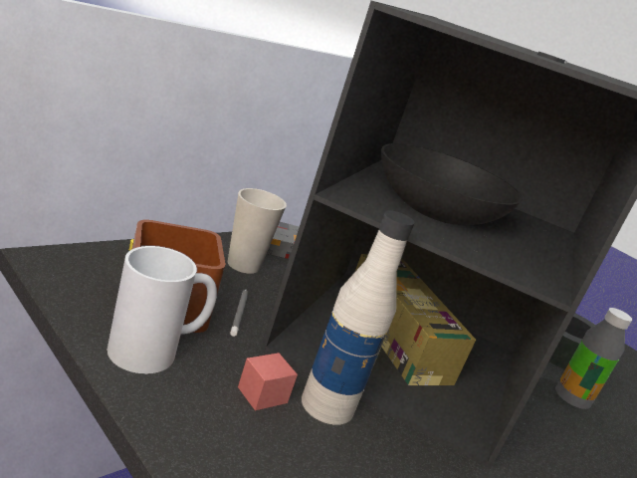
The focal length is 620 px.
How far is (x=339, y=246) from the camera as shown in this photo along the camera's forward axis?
0.86m

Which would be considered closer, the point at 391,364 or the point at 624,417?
the point at 391,364

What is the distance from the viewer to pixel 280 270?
93.5 cm

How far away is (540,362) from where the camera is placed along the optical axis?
24.10 inches

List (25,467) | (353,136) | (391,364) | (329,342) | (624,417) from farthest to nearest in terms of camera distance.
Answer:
(25,467), (624,417), (391,364), (353,136), (329,342)

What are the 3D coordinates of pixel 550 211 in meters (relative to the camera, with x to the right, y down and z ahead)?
(0.314, -0.037, 0.837)

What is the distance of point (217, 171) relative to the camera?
1.33m

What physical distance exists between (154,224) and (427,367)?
37.3 centimetres

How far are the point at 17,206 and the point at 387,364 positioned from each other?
71.1 centimetres

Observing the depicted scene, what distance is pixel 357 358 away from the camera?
0.62m

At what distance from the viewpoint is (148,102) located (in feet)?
3.74

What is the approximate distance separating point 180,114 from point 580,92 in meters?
0.73

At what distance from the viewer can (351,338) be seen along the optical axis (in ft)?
2.00

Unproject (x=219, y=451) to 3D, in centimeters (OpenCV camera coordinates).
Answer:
(-9.1, 19.6, 57.1)

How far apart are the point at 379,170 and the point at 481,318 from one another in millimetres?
278

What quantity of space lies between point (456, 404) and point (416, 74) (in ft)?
1.44

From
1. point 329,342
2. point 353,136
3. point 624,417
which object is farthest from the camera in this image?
point 624,417

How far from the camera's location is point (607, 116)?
781 millimetres

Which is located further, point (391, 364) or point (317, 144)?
point (317, 144)

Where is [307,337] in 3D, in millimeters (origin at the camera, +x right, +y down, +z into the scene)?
(-14, 123, 779)

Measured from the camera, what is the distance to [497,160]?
2.777 feet

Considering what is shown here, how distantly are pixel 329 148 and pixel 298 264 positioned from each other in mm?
146
